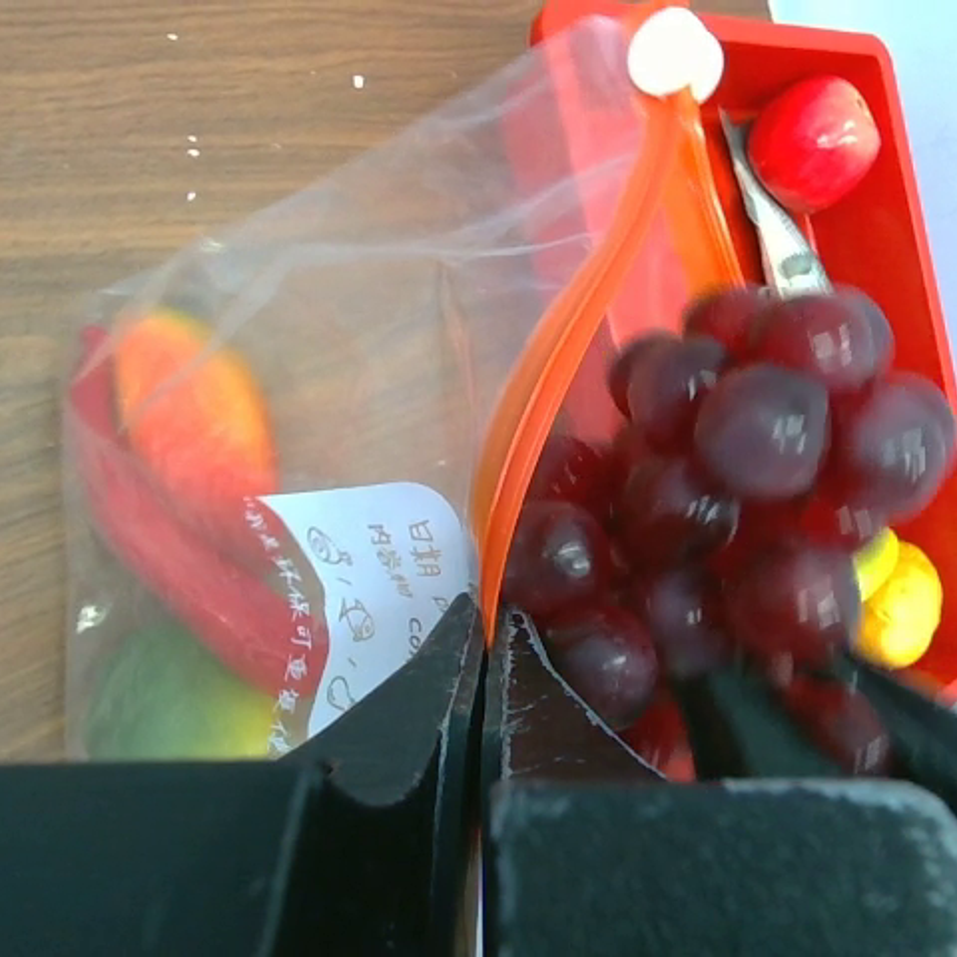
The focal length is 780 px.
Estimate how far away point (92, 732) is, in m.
0.304
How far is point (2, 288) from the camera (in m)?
0.300
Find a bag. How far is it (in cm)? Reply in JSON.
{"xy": [312, 409], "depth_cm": 35.2}
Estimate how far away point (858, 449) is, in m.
0.123
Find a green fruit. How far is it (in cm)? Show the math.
Pixel: (166, 702)
Opposite edges: (96, 691), (256, 691)
Apparent size = 256 − 96 = 160 px
Real size ≈ 6.4 cm
Depth = focal length × real size ÷ apparent size = 780 × 6.4 ÷ 160 = 31.2 cm
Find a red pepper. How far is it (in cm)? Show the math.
Pixel: (218, 599)
Opposite edges: (70, 392), (293, 688)
Apparent size = √((293 − 70)² + (688 − 392)²) = 371 px
Real size ≈ 14.9 cm
Depth = focal length × real size ÷ apparent size = 780 × 14.9 ÷ 371 = 31.3 cm
